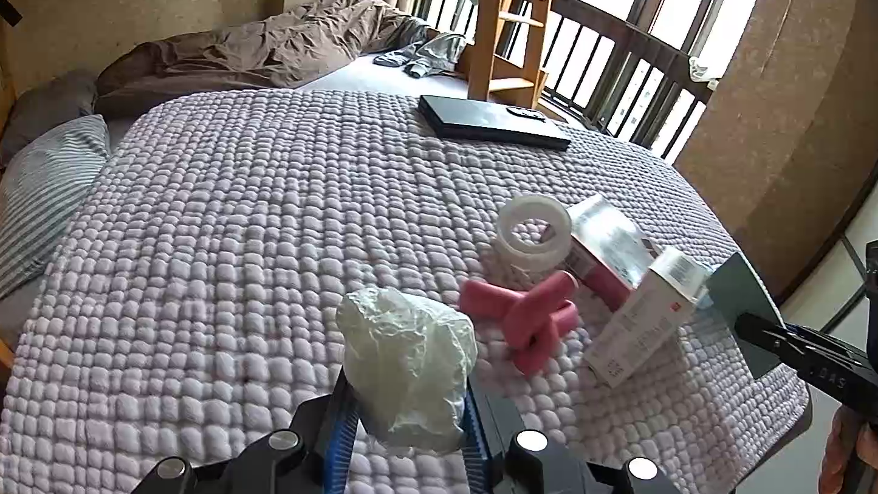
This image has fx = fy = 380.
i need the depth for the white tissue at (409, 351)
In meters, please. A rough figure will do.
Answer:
The white tissue at (409, 351) sits about 0.10 meters away.
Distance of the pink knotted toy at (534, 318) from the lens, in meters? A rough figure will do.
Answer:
The depth is 0.16 meters.
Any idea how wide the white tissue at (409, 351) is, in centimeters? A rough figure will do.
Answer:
roughly 3 centimeters
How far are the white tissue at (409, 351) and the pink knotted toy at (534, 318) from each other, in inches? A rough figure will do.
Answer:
Just about 3 inches.
